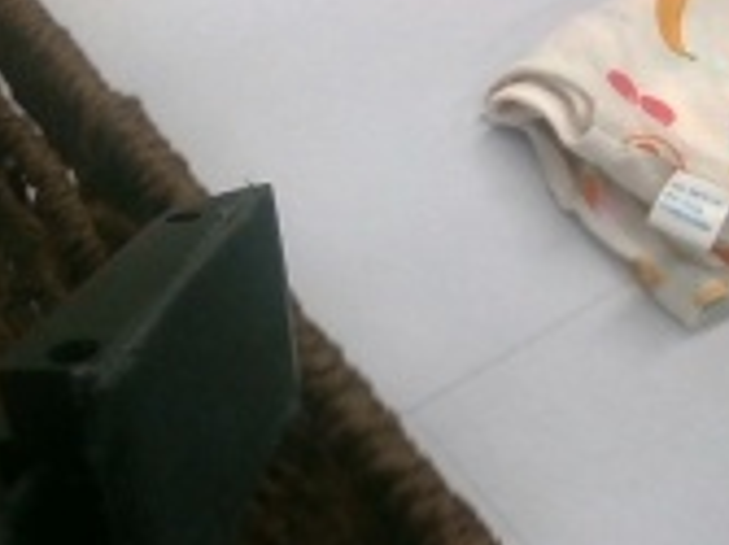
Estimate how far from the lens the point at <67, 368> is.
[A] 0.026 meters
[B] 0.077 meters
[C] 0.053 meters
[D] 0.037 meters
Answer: B
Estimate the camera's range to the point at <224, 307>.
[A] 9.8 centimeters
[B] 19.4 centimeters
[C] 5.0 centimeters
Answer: A
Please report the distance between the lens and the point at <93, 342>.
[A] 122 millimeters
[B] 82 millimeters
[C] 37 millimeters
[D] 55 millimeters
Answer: B
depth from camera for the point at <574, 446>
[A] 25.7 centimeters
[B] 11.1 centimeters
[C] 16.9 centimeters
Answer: A
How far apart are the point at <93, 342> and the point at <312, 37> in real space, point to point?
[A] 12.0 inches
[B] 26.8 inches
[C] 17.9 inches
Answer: A
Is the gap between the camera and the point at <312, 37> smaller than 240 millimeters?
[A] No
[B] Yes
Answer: A
